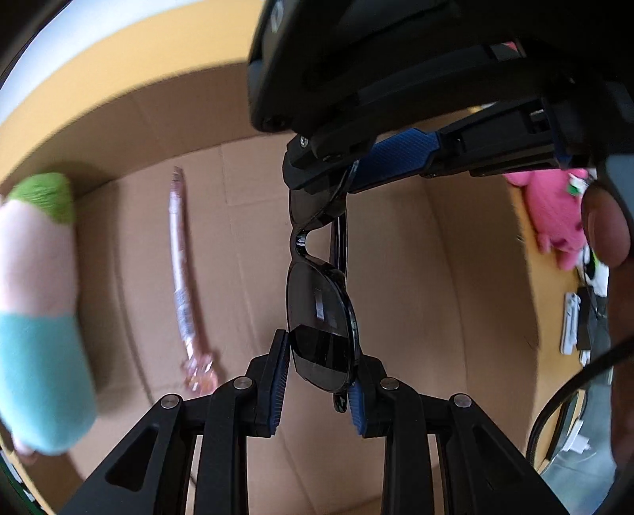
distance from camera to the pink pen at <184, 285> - 16 centimetres
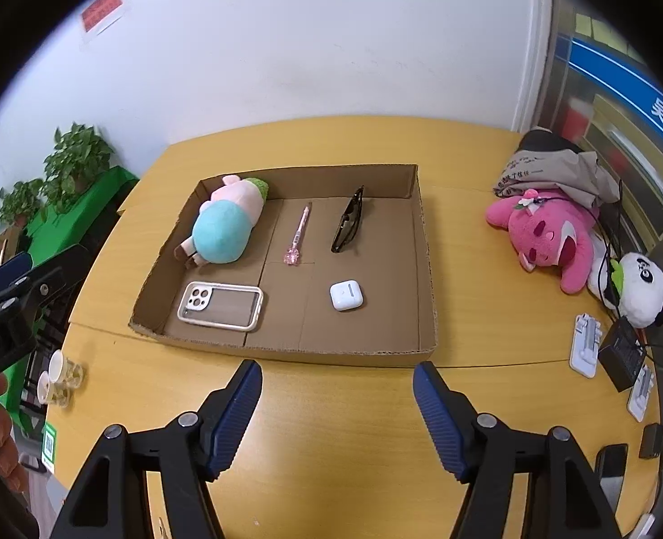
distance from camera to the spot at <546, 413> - 26 centimetres
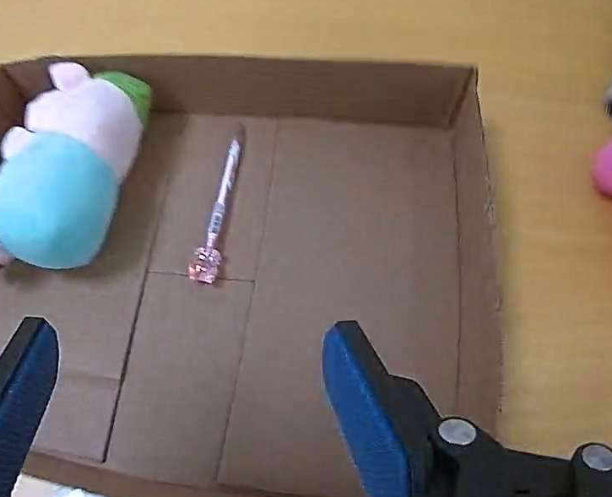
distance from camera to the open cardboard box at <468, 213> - 40 centimetres
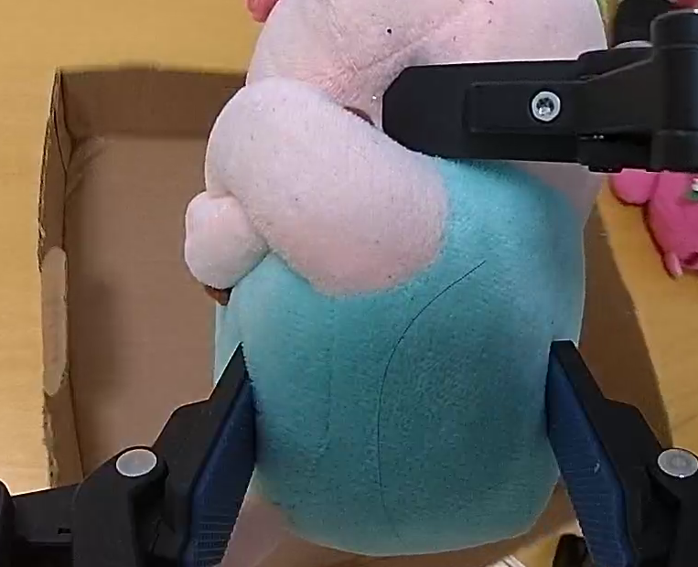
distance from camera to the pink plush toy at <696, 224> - 58 centimetres
